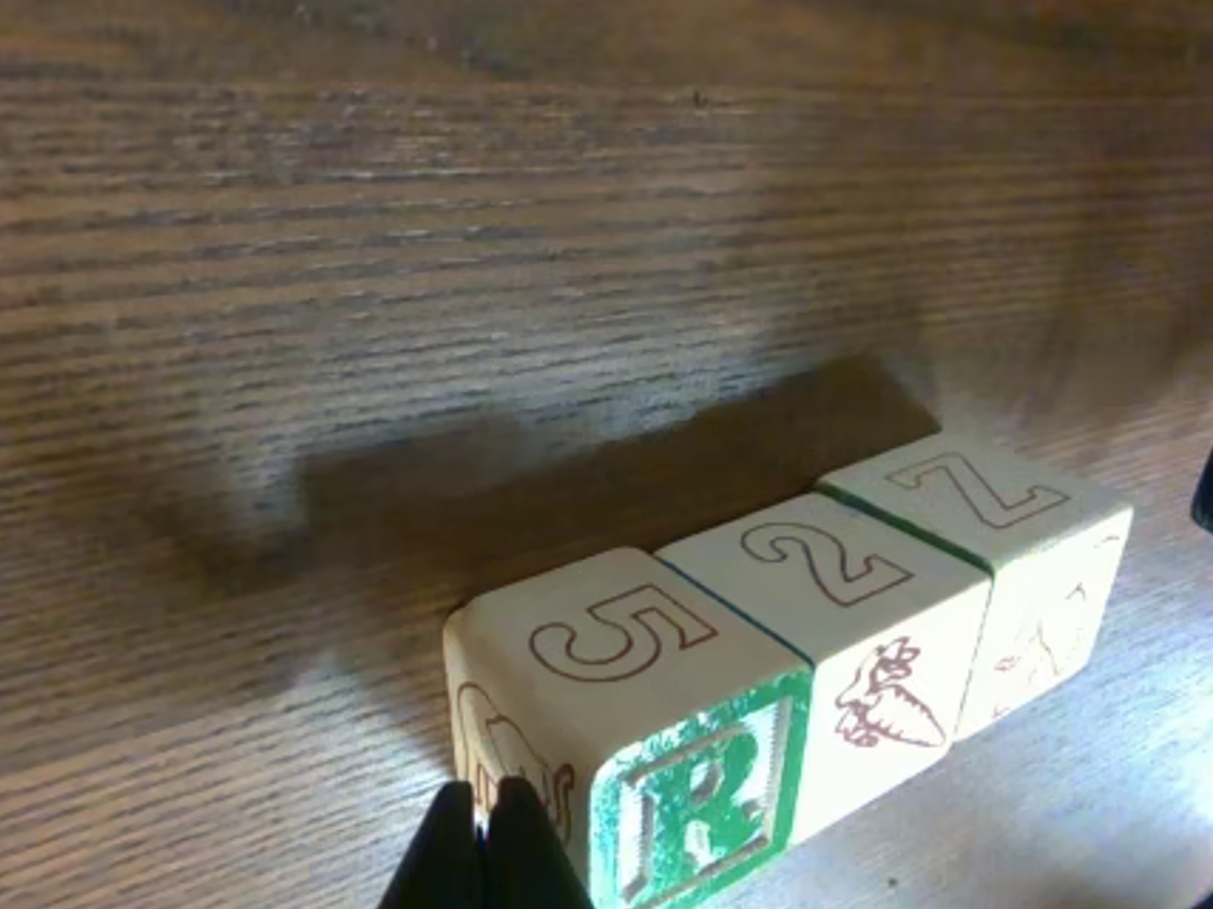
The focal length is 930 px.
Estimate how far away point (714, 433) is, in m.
0.121
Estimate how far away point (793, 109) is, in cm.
10.7
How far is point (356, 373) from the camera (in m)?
0.092
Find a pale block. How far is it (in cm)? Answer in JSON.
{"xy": [1007, 512], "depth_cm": 12.1}
